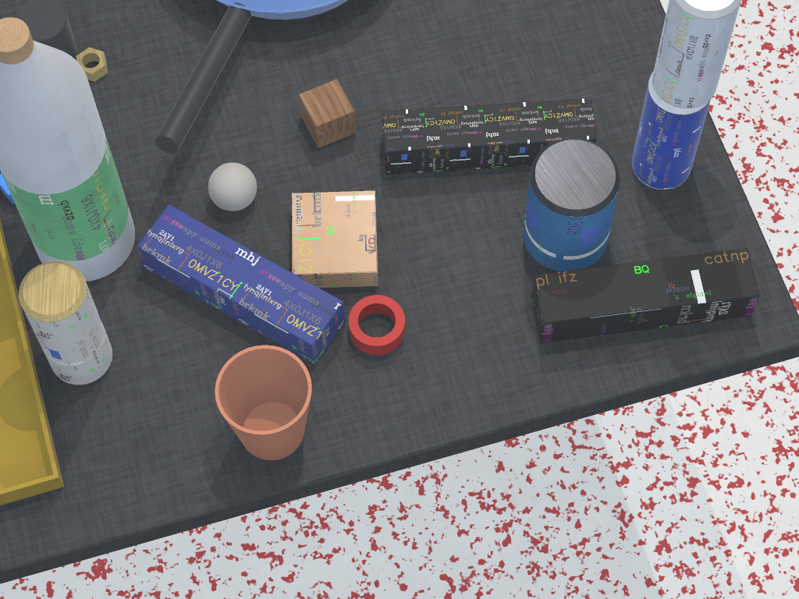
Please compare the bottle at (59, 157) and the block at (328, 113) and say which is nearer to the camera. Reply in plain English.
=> The bottle is the nearer one.
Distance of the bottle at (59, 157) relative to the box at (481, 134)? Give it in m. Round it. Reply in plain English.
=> I'd say 0.4 m.
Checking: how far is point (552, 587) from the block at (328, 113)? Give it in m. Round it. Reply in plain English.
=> Around 0.8 m.
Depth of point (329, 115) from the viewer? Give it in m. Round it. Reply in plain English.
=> About 1.5 m from the camera.
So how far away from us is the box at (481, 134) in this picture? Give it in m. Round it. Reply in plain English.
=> It's about 1.5 m away.
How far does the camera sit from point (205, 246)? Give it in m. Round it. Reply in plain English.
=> It's 1.5 m away.
